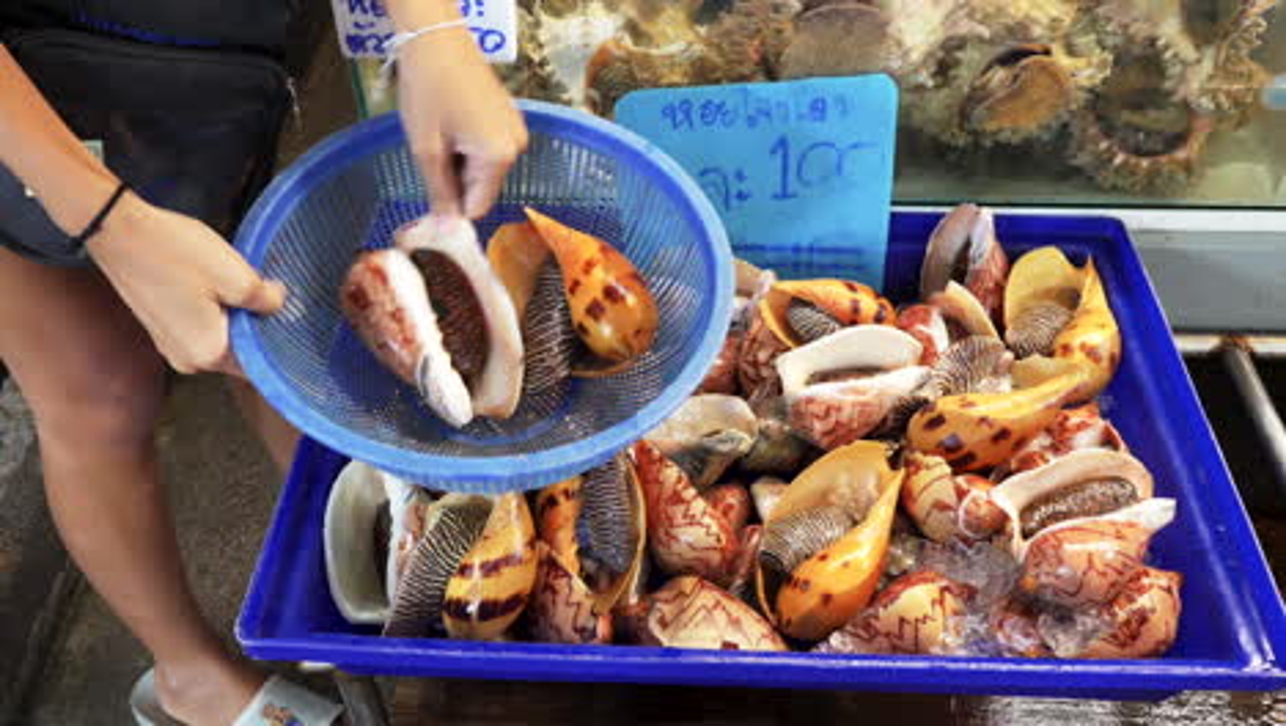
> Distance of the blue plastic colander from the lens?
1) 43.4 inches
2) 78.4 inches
1) 43.4 inches
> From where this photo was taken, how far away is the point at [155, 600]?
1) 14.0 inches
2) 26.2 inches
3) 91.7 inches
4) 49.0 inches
4) 49.0 inches
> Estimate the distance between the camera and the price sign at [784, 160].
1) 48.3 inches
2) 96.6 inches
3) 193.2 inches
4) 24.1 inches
1) 48.3 inches
